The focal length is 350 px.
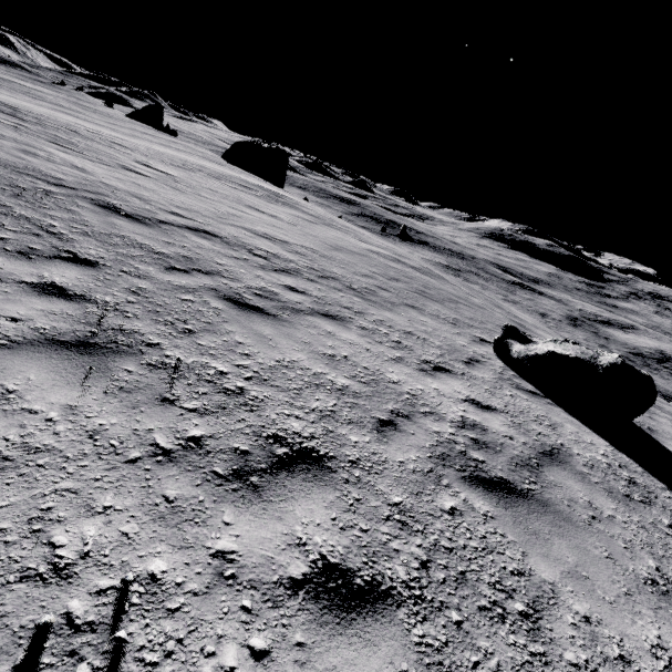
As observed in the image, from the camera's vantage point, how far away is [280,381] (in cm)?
397

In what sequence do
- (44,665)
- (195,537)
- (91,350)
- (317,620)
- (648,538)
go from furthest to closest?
(648,538) > (91,350) > (195,537) > (317,620) > (44,665)

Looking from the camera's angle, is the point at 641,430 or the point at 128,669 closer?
the point at 128,669

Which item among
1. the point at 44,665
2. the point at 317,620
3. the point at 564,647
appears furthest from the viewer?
the point at 564,647

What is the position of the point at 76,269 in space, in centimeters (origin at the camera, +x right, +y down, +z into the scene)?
(-329, -84, 448)

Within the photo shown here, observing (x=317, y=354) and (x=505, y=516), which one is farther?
(x=317, y=354)

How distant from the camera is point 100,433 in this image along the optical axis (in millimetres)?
2465

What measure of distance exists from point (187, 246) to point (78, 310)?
3679mm

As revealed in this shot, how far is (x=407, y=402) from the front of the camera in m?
4.70

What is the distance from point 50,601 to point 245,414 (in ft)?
5.86

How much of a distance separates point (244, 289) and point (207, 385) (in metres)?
3.04

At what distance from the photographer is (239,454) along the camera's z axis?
2.78m

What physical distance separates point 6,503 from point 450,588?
277 centimetres

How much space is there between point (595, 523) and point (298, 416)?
11.4 ft

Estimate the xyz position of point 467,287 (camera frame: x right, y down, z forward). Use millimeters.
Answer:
(10489, -3849, 28410)

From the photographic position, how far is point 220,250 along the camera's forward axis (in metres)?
7.69

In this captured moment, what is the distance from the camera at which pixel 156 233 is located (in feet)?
23.1

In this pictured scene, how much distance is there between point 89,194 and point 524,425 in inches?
377

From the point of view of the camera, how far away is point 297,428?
3.34 m

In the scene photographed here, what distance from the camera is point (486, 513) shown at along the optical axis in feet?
10.9

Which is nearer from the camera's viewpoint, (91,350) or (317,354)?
(91,350)

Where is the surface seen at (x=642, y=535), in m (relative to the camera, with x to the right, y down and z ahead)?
(3.50, 2.28, 4.03)

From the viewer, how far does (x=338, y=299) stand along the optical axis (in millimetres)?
7946
